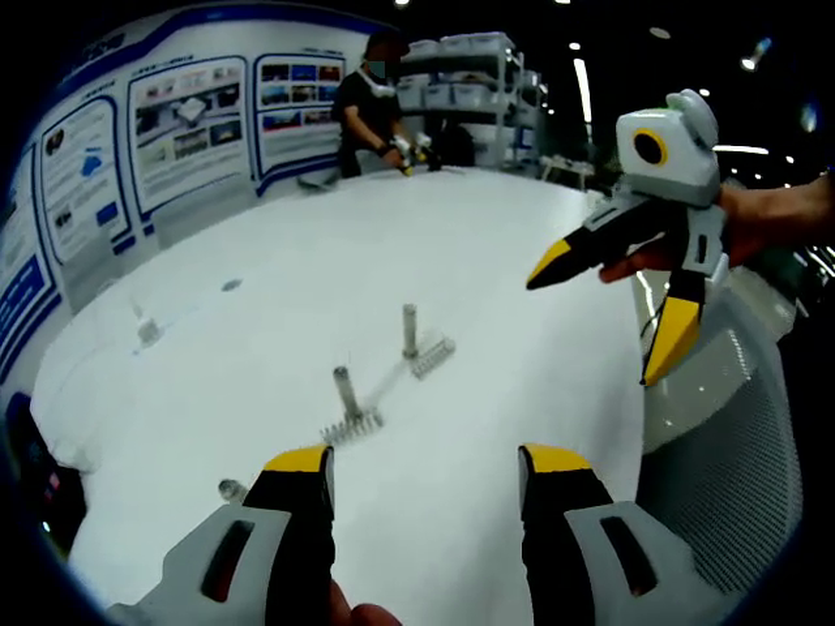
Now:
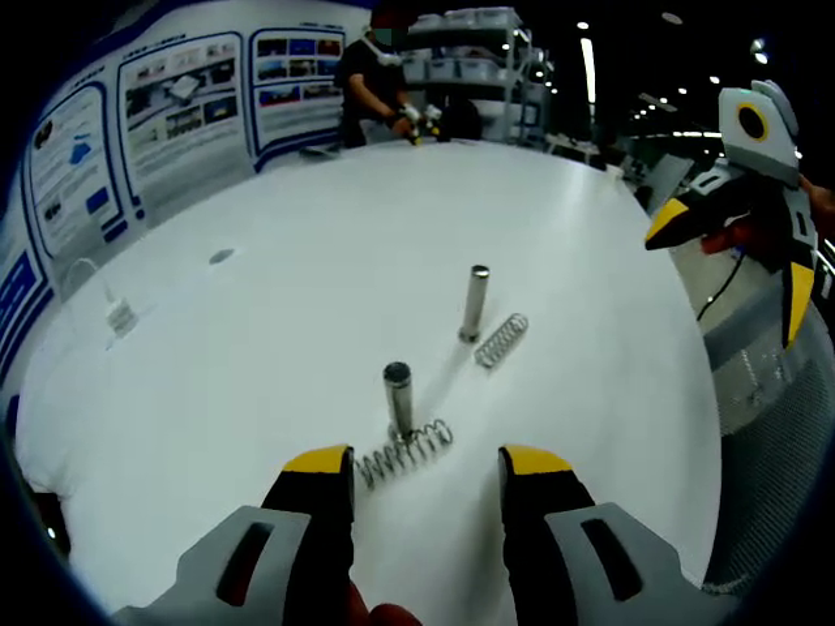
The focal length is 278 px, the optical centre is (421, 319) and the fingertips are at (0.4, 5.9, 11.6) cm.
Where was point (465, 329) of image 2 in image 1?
[406, 348]
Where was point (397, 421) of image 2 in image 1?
[347, 410]
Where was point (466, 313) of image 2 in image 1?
[405, 338]
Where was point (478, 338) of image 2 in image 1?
[416, 355]
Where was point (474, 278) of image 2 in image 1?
[406, 312]
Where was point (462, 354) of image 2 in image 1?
[402, 367]
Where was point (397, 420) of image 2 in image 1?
[347, 409]
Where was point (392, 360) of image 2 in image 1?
[339, 365]
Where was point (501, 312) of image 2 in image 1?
[437, 335]
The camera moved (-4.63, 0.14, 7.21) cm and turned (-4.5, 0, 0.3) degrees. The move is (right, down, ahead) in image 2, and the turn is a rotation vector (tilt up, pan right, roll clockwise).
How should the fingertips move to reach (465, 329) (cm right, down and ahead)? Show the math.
Match in image 1: (406, 348)
Lens distortion: small
Without the rotation = (406, 348) rotated by (4.5, 0, -0.3) degrees = (406, 326)
Shift in x = 406 − 465 = -59 px
Pixels from centre = 406 − 421 = -15 px
Depth = (focal length × move right − pixels from centre × move ahead) ÷ shift = (278 × (-4.63) − (-15) × 7.21) ÷ (-59) = (-1287.14 − (-108.15)) ÷ (-59) = -1178.99 ÷ (-59) = 20.0 cm
Right of the camera = (x − centre x) × depth ÷ focal length = (465 − 421) × 20.0 ÷ 278 = 3.2 cm
Down from the camera = (y − centre y) × depth ÷ focal length = (329 − 319) × 20.0 ÷ 278 = 0.7 cm
From the fingertips = (right, down, depth) − fingertips = (3.2, 0.7, 20.0) − (0.4, 5.9, 11.6) = (2.8, -5.2, 8.4) cm
Would the fingertips close on that exact spot? no
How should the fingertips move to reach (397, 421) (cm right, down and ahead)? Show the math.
Match in image 1: (347, 410)
Lens distortion: too large to triangulate
Depth by eye ≈ 12.7 cm
Right of the camera ≈ -1.2 cm
Down from the camera ≈ 4.9 cm
From the fingertips = (right, down, depth) − fingertips = (-1.2, 4.9, 12.7) − (0.4, 5.9, 11.6) = (-1.6, -1.0, 1.1) cm
Would the fingertips close on that exact spot? maybe
